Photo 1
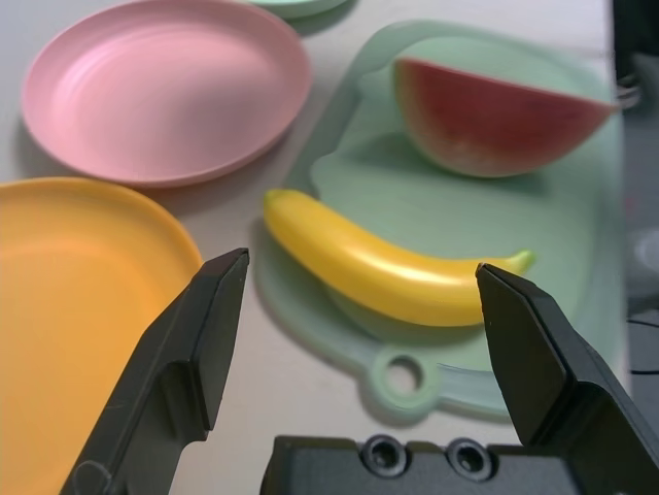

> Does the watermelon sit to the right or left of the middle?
right
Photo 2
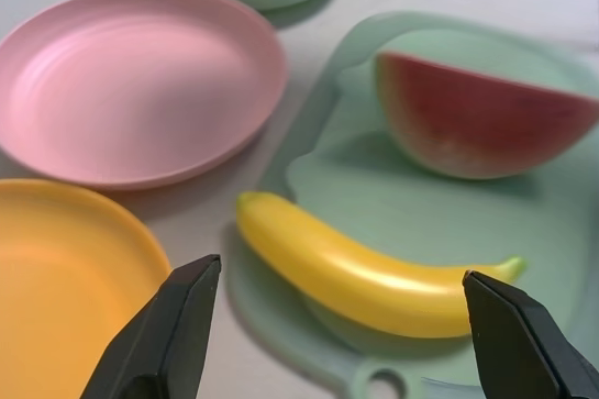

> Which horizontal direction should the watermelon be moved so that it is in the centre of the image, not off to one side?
left
